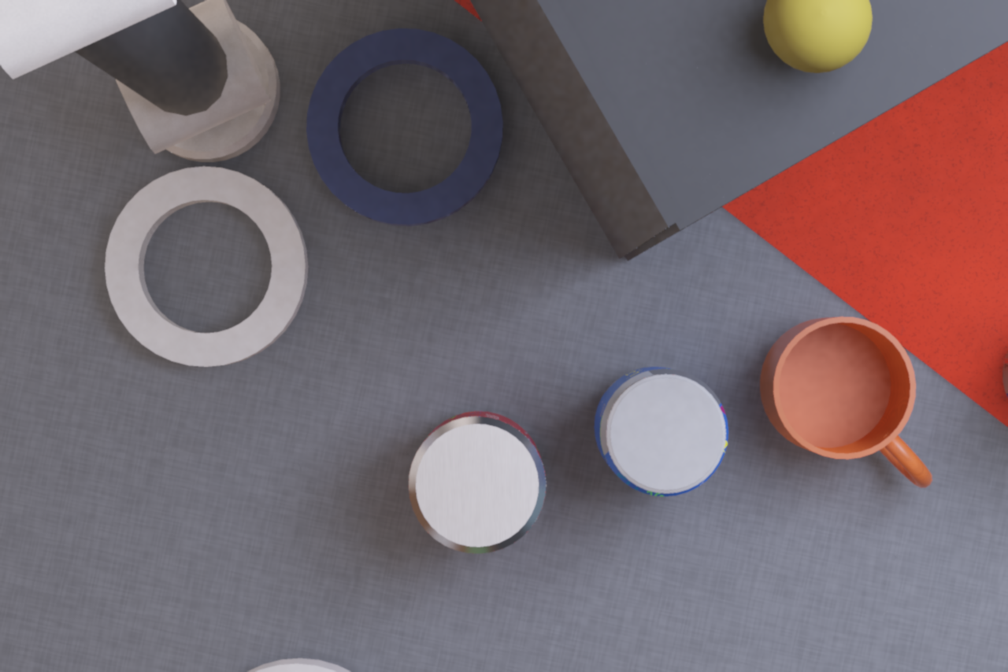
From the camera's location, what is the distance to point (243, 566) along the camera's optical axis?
5.263 ft

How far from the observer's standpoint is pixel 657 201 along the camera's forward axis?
1.125 m

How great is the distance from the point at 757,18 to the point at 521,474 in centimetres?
43.1

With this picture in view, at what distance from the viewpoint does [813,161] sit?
1.602 metres

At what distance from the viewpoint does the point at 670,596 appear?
1604 mm

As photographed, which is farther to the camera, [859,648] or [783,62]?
[859,648]

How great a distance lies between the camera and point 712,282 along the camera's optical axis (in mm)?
1604

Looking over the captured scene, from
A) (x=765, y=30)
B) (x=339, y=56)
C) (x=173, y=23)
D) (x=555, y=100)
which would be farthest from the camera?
(x=339, y=56)

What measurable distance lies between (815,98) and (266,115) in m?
0.517

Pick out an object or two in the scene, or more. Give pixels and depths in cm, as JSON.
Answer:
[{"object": "ball", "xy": [817, 31], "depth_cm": 108.4}, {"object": "jar", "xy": [661, 430], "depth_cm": 147.8}]

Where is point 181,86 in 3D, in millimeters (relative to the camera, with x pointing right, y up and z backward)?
(-157, 121, -1357)

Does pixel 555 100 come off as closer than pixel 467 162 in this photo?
Yes

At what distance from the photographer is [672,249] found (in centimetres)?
160.4

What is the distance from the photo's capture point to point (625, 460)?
1478 millimetres

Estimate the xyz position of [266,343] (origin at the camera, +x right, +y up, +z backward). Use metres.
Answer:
(-0.135, -0.004, -1.580)

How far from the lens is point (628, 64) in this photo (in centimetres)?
112.6

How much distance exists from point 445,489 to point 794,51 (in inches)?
18.49

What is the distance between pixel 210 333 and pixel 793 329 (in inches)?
13.03
